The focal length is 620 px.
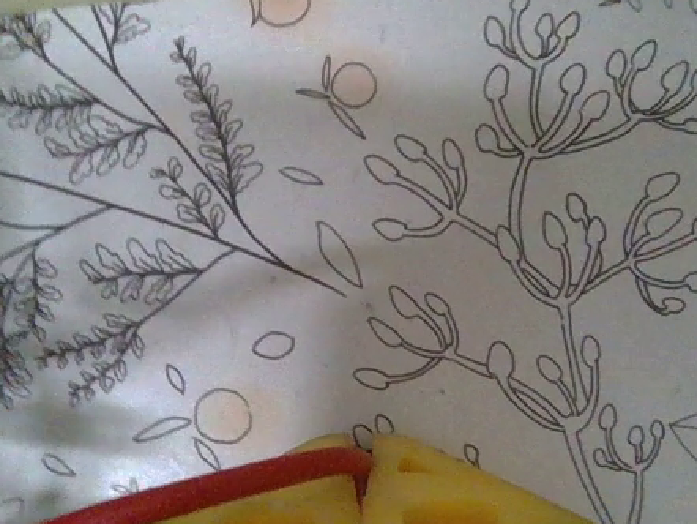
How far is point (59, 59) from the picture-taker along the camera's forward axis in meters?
0.093

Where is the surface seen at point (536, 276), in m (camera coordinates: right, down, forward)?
(0.029, 0.002, 0.093)

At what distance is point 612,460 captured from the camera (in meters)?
0.095

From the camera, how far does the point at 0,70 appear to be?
9.4cm

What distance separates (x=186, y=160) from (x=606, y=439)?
0.077 m

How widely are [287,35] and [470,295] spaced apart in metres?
0.048

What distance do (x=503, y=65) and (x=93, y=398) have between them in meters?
0.081

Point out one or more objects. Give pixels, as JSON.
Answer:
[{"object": "red cable", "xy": [160, 507]}]

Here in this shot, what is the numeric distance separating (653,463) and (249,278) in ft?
0.224

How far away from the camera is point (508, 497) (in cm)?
7.2

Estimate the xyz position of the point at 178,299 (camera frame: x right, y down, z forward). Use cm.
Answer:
(-2.6, 0.6, 9.6)

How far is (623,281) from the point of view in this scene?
0.093 m

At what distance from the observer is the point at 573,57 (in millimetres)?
90

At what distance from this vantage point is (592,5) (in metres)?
0.090

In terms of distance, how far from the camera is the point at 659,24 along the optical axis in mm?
89
